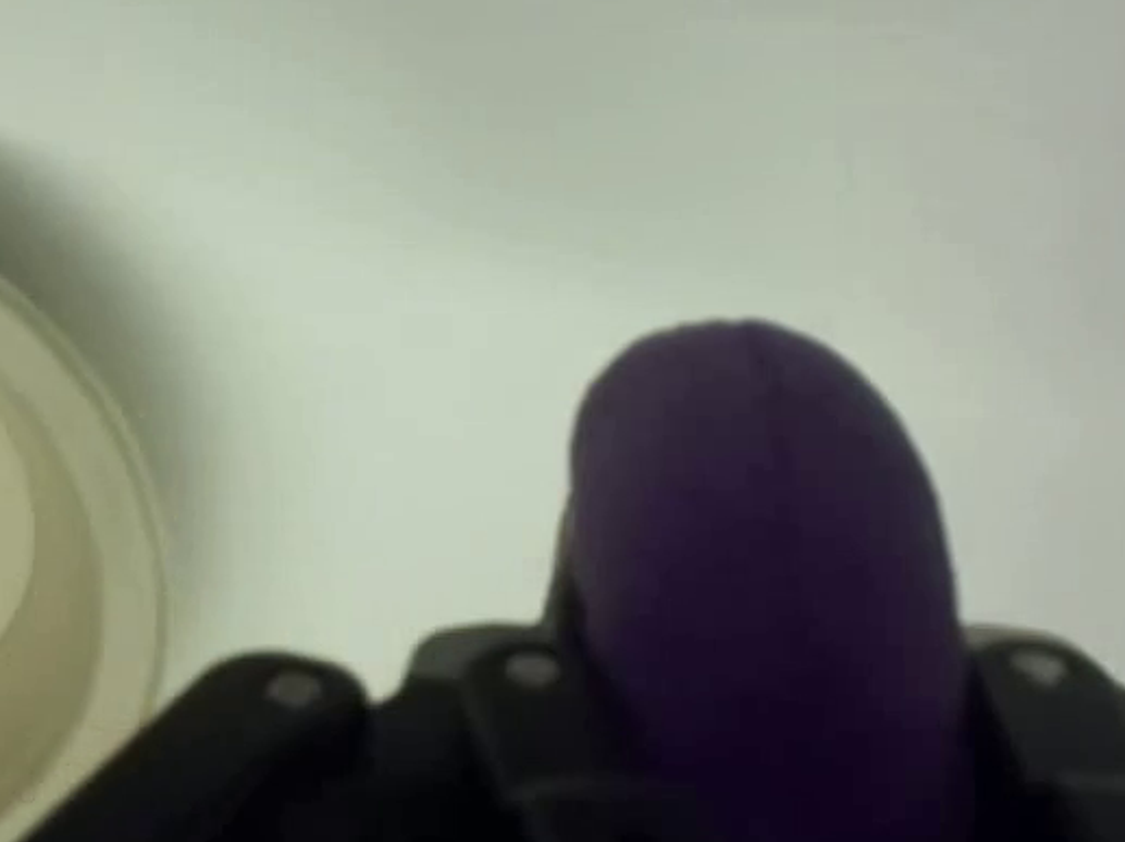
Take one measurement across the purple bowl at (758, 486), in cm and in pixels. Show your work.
True size: about 3.1 cm
Edge pixels: (594, 663), (956, 611)
Size in pixels = sqrt((956 - 594)^2 + (663 - 611)^2) = 366 px
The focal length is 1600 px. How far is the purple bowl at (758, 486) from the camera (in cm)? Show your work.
Depth = focal length * true size / size in pixels = 1600 * 3.1 / 366 = 13.6 cm
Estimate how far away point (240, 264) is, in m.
0.322
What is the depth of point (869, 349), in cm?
32.3
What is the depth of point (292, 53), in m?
0.308
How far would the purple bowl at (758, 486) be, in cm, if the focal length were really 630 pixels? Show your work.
Depth = focal length * true size / size in pixels = 630 * 3.1 / 366 = 5.3 cm
